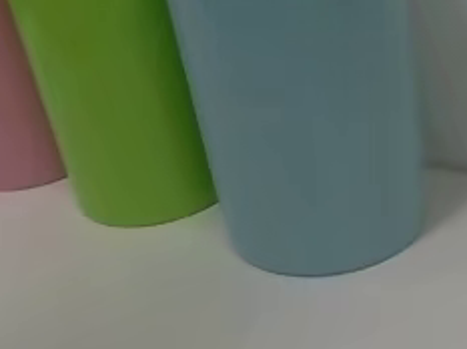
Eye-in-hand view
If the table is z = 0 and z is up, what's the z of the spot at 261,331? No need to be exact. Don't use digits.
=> Zero centimetres.
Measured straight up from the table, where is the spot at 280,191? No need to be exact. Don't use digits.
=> Seven centimetres.
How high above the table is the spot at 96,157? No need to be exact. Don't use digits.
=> Six centimetres.
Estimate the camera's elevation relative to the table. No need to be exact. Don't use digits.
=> Thirty-one centimetres.
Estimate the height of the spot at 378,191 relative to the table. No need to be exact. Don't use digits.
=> Five centimetres.
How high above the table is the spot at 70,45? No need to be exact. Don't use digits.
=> Sixteen centimetres.
